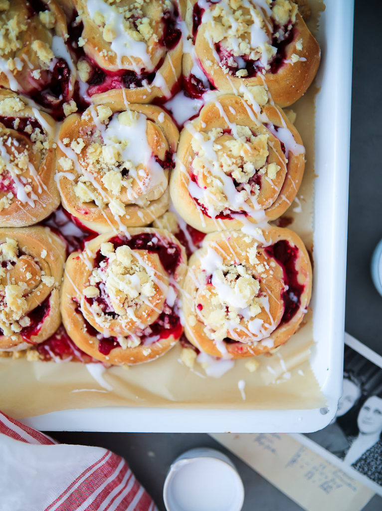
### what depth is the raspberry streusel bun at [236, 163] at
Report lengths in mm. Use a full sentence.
Looking through the camera, the raspberry streusel bun at [236, 163] is about 331 millimeters away.

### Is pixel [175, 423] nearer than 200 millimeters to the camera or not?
No

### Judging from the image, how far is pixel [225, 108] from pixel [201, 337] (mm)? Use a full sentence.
Pixel [225, 108] and pixel [201, 337] sit about 144 millimeters from each other.

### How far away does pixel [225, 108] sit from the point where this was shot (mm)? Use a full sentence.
The photo places pixel [225, 108] at a depth of 342 millimeters.

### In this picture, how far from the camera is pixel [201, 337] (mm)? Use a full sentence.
From where the picture was taken, pixel [201, 337] is about 351 millimeters away.

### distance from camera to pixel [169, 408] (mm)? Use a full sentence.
The distance from the camera to pixel [169, 408] is 344 millimeters.

